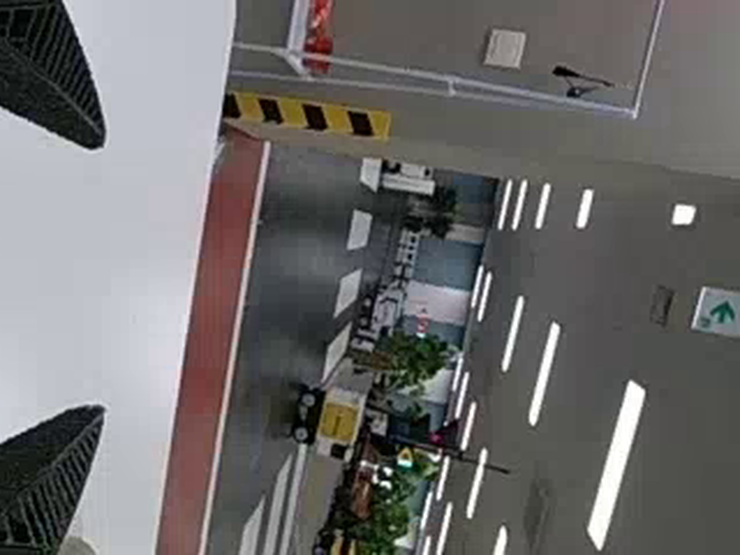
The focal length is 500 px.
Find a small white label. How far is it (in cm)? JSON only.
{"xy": [724, 306], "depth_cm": 246.9}
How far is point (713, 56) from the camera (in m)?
1.63
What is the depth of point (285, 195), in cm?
359.6
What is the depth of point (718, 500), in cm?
249.0
